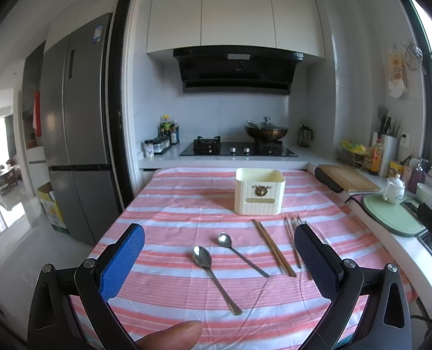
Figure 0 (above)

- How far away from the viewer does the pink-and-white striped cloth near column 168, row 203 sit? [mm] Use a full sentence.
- Looking through the camera, the pink-and-white striped cloth near column 168, row 203 is about 660 mm away.
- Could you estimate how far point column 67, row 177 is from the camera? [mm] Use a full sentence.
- Seen from the camera, point column 67, row 177 lies at a depth of 1039 mm.
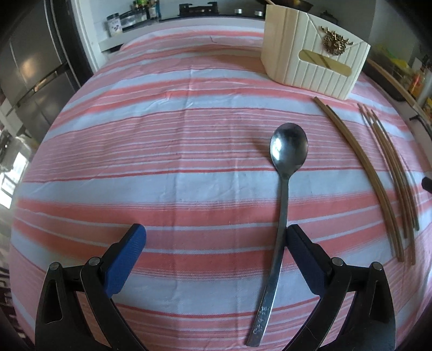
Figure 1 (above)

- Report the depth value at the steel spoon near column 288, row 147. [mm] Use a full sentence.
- Seen from the camera, the steel spoon near column 288, row 147 lies at a depth of 128 mm.
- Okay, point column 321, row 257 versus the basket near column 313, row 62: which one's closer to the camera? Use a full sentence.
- Weighing point column 321, row 257 against the basket near column 313, row 62 for camera distance, the nearer is point column 321, row 257.
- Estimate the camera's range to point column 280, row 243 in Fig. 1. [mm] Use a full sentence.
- The range from the camera to point column 280, row 243 in Fig. 1 is 103 mm.
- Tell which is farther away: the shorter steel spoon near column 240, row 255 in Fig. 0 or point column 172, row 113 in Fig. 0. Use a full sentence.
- Comparing the shorter steel spoon near column 240, row 255 in Fig. 0 with point column 172, row 113 in Fig. 0, the object at greater depth is point column 172, row 113 in Fig. 0.
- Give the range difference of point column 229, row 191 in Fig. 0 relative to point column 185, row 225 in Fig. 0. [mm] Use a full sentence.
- Point column 229, row 191 in Fig. 0 is more remote from the camera than point column 185, row 225 in Fig. 0 by 223 mm.
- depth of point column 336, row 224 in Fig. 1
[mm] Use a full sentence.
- The z-distance from the camera to point column 336, row 224 in Fig. 1 is 108 mm.
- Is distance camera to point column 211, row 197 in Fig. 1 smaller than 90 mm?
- nope
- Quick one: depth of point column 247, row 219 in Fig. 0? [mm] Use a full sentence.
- Measured from the camera, point column 247, row 219 in Fig. 0 is 558 mm away.
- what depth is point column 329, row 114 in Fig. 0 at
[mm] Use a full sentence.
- The camera sees point column 329, row 114 in Fig. 0 at a depth of 998 mm.
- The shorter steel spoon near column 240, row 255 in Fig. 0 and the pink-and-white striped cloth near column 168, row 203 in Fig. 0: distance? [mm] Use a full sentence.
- Taking depth into account, the shorter steel spoon near column 240, row 255 in Fig. 0 and the pink-and-white striped cloth near column 168, row 203 in Fig. 0 are 357 mm apart.
